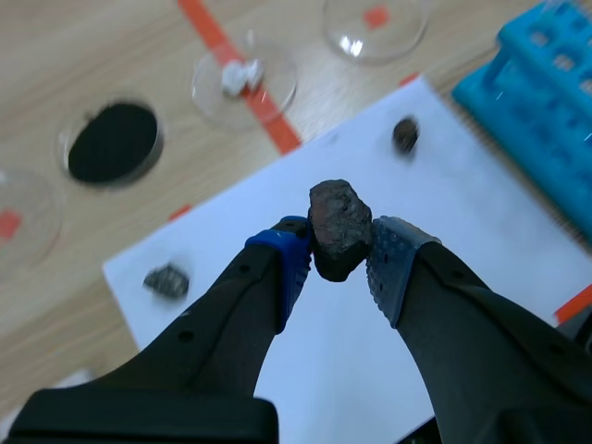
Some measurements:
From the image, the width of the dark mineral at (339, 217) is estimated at 2.2 cm.
